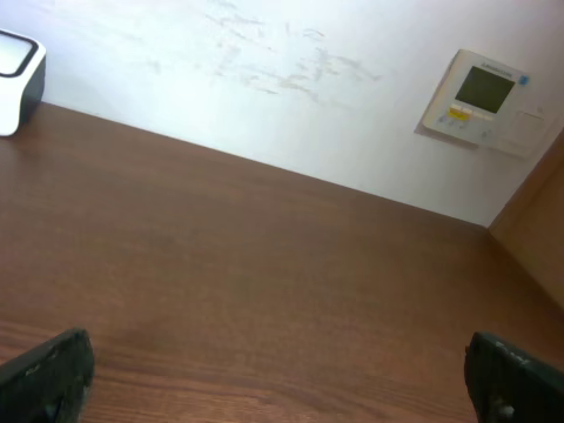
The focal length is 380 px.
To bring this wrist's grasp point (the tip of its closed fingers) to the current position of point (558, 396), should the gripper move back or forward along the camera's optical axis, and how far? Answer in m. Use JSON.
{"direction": "back", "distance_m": 0.030}

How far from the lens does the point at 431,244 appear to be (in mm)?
604

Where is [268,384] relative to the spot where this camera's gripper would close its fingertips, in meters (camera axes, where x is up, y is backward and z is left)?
(-0.097, -0.194, 0.009)

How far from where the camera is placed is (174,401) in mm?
252

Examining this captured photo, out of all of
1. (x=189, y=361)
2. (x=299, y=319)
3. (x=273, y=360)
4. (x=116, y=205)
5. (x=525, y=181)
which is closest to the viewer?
(x=189, y=361)

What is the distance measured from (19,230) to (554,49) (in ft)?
2.457

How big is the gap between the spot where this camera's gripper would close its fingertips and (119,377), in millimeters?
206

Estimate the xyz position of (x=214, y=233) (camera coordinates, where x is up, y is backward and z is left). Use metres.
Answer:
(-0.024, -0.428, 0.076)

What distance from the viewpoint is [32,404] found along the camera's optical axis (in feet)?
0.240

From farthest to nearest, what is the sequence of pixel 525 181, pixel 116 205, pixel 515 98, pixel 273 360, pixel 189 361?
pixel 525 181, pixel 515 98, pixel 116 205, pixel 273 360, pixel 189 361

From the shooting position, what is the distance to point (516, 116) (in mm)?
639

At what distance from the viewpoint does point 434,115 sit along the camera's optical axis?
0.622 m

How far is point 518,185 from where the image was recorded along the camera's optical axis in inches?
28.10

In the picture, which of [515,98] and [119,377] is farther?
[515,98]

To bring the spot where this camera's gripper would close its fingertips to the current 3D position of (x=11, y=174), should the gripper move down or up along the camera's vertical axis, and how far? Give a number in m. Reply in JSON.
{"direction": "up", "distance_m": 0.073}

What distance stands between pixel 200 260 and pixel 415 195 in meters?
0.467

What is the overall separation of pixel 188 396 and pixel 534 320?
0.479m

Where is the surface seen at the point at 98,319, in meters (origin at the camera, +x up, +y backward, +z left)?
(-0.081, -0.284, 0.138)

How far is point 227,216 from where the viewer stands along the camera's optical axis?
46.7 cm

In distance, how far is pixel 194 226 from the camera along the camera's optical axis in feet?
1.399

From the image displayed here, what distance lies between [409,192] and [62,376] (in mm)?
681

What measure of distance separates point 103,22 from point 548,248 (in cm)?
75.9

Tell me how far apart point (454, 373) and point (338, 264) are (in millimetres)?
163

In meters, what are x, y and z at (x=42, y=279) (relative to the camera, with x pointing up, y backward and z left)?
(-0.053, -0.296, 0.188)

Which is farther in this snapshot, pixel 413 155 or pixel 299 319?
pixel 413 155

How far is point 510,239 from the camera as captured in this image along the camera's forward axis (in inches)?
27.67

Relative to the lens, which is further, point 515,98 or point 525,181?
point 525,181
